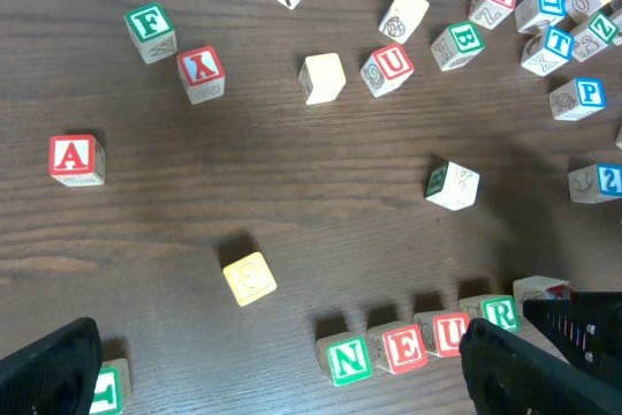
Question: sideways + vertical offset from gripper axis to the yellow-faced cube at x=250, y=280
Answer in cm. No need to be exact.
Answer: Left: 2 cm, then down: 9 cm.

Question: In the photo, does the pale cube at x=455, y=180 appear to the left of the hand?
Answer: No.

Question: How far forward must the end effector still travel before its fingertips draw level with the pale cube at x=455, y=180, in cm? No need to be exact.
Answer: 22 cm.

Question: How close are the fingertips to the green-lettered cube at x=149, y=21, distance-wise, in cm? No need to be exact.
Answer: 29 cm.

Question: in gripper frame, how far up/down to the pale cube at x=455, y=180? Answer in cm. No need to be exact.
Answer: Down: 5 cm.

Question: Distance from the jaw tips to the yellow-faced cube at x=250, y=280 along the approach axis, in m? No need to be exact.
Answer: 0.15 m.

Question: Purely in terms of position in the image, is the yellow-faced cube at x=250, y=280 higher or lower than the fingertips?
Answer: Higher.

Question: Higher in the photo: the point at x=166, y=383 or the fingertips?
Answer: The fingertips.

